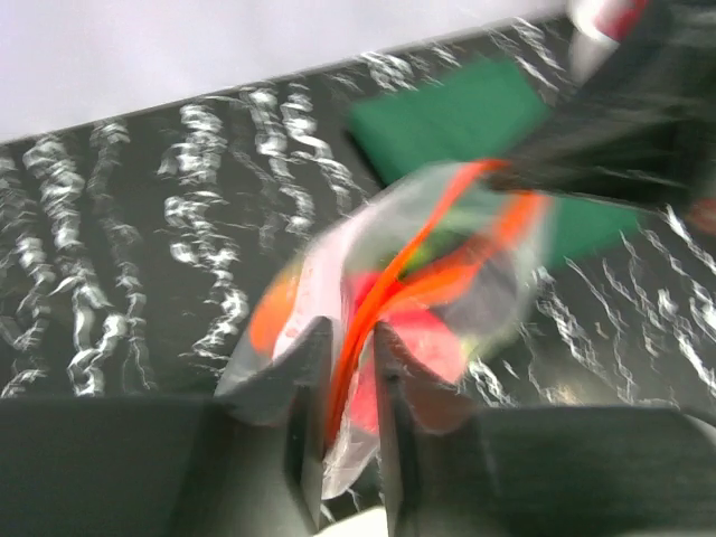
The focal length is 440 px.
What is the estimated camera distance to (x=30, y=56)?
1.315ft

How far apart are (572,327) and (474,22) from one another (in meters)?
0.421

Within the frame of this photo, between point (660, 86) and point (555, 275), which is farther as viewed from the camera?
point (555, 275)

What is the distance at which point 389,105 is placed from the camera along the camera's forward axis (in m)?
0.484

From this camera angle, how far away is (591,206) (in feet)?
1.485

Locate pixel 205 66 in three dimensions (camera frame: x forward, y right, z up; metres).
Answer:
(0.476, -0.170, 0.227)

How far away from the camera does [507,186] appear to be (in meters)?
0.205

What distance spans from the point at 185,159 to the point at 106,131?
0.097 metres

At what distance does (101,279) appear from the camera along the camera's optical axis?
0.403 m

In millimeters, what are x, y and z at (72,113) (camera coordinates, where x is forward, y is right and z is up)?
(462, -308, 170)

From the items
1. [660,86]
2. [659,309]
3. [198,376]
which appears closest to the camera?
[660,86]

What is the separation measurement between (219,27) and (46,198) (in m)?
0.248

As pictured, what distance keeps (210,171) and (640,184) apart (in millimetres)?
401

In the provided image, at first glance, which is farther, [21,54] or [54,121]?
[54,121]

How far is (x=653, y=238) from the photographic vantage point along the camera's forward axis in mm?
466

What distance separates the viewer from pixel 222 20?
44.0 cm

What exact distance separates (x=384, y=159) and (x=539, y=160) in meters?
0.285

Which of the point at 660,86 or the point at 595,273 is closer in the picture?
the point at 660,86

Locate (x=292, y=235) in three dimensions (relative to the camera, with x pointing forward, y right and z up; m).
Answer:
(0.437, -0.067, 0.037)

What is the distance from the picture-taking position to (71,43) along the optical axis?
40.4 cm

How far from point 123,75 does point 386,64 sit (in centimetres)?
30.1

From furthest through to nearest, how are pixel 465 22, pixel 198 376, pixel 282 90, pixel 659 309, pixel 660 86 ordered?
pixel 465 22 → pixel 282 90 → pixel 659 309 → pixel 198 376 → pixel 660 86

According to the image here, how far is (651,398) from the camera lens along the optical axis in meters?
0.393
